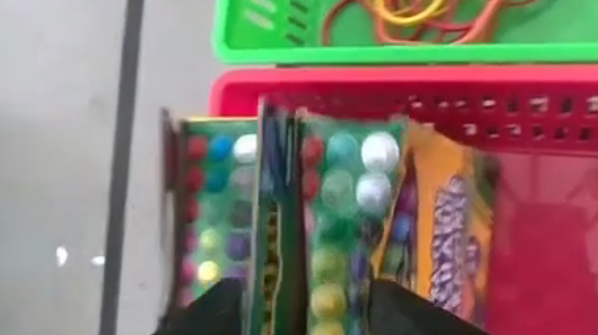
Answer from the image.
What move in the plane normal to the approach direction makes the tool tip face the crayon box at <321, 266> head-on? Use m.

Right: 0.003 m, then up: 0.007 m.

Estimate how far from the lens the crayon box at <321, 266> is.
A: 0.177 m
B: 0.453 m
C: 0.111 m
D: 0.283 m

C

